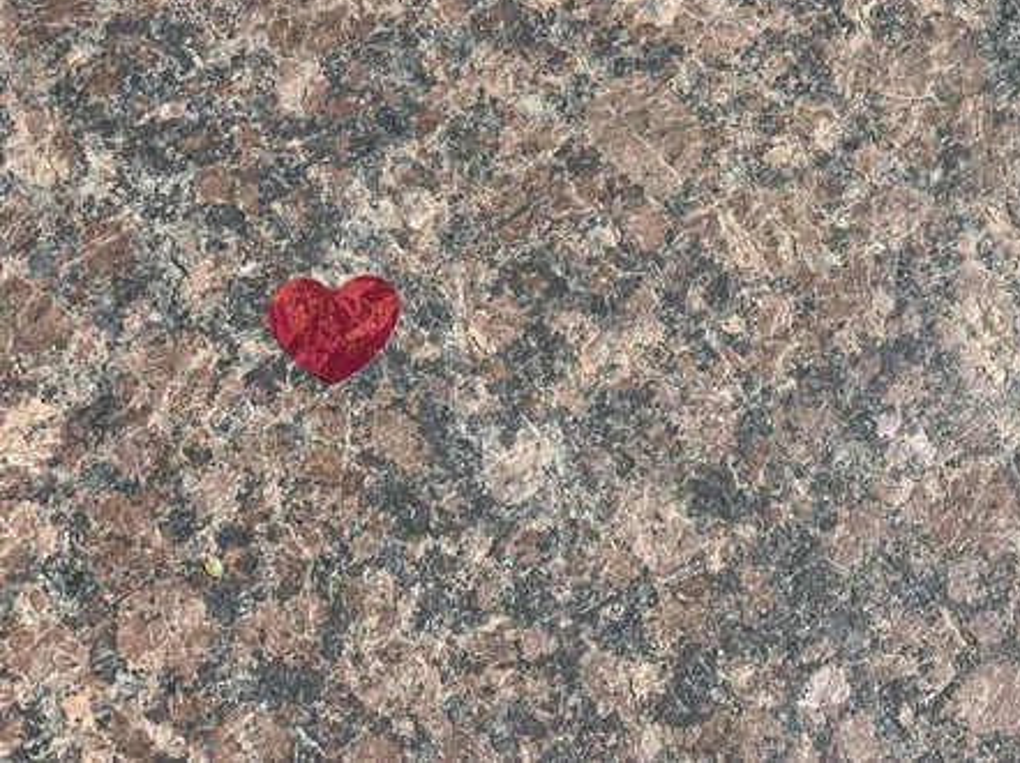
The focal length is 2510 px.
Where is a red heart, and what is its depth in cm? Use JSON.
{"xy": [333, 323], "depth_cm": 51.1}
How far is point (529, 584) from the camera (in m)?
0.51
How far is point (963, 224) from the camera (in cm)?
53.1
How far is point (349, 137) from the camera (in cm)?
52.1
